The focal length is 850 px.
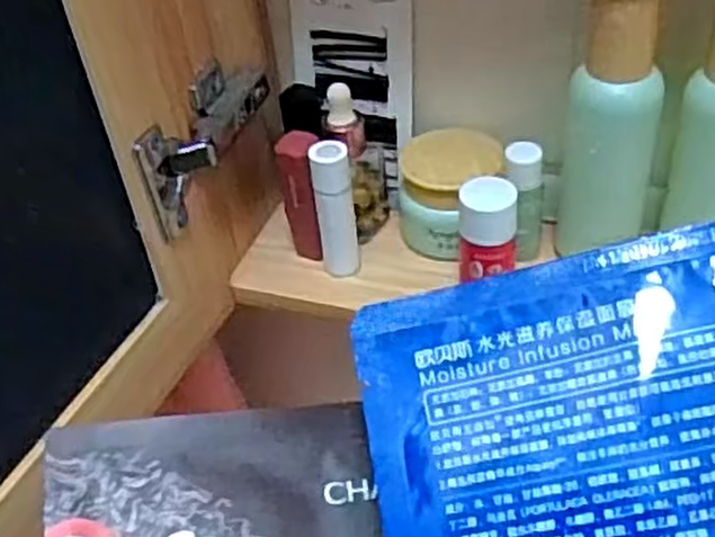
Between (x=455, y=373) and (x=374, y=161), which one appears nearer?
(x=455, y=373)

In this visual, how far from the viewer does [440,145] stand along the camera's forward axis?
0.501 metres

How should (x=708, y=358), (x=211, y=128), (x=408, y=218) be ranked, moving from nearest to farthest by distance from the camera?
(x=708, y=358), (x=211, y=128), (x=408, y=218)

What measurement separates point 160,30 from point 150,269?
120 millimetres

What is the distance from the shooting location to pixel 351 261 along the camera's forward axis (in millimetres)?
503

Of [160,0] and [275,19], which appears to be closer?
[160,0]

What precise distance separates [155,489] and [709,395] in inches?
6.19

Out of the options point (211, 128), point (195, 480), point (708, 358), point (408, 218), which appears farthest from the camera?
point (408, 218)

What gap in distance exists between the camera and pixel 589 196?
0.450 meters

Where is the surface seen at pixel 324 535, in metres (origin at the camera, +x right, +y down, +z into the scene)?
(-0.010, 0.081, 0.256)

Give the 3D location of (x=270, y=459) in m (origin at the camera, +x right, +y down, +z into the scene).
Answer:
(-0.027, 0.060, 0.266)

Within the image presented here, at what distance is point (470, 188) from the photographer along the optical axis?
440 mm

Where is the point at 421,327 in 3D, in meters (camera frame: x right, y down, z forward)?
(0.017, 0.016, 0.232)

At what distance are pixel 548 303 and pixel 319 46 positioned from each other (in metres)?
0.325

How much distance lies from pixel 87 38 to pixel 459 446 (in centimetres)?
25.0

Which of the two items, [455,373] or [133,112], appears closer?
[455,373]

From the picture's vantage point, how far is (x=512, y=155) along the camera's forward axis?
464 millimetres

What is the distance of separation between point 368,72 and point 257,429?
29.2cm

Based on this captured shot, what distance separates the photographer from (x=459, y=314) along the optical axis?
231 millimetres

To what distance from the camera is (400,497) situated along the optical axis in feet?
0.714

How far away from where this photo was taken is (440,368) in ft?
0.747

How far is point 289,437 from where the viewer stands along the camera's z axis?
0.271 metres

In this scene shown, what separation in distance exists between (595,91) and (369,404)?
0.259 m
